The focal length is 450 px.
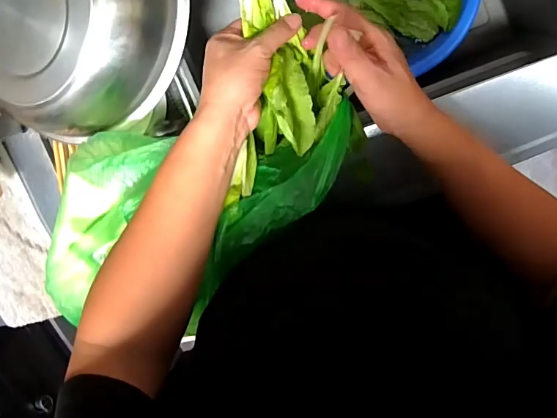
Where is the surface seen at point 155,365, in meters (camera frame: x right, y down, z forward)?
(-0.099, 0.127, 0.340)

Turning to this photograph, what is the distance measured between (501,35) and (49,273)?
29.11 inches

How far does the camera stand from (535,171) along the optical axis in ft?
4.185

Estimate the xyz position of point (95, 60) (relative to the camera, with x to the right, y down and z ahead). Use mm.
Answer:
(-196, -152, 430)

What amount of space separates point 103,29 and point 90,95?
0.260 ft

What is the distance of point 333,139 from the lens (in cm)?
45.6

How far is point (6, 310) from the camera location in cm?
72.8

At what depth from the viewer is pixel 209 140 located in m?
0.384

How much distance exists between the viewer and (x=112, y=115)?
0.531 metres

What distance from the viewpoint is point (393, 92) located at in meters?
0.366

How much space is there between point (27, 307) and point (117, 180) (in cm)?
42.0

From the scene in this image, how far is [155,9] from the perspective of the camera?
490 mm

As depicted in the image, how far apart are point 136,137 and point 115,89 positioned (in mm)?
62

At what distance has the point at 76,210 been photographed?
19.84 inches

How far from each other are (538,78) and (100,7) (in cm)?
49.2

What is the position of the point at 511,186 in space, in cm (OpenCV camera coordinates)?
(20.3, -1.7, 35.7)

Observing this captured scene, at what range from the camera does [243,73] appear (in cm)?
38.5
